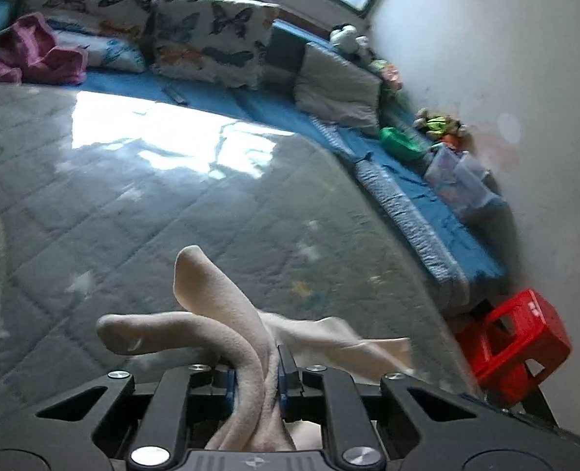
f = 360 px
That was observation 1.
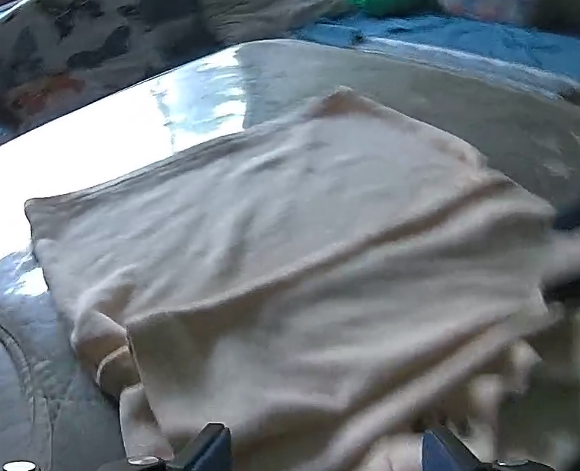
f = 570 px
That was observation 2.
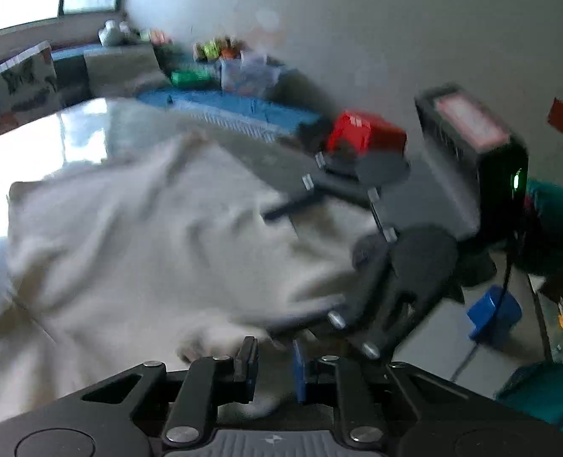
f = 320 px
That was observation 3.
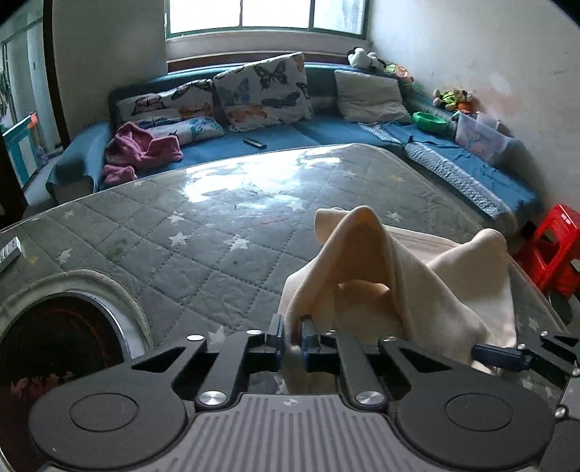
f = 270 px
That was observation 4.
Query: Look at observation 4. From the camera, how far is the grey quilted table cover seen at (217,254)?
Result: Roughly 1.0ft.
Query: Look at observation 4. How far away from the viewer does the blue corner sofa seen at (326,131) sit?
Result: It's 4.9ft away.
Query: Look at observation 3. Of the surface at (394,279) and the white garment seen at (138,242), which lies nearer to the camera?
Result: The surface at (394,279), by the look of it.
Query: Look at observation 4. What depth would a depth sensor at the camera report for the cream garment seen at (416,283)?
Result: Its depth is about 0.6ft.
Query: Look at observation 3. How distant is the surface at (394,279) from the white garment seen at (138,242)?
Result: My estimate is 0.6ft.
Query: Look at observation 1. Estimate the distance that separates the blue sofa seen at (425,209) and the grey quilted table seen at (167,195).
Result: I'd say 5.0ft.
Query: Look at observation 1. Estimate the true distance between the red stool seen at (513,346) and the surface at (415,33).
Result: Best guess: 7.3ft.
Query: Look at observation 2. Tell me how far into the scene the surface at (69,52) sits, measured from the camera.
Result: Roughly 5.6ft.
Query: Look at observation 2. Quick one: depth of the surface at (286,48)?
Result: Approximately 2.2ft.
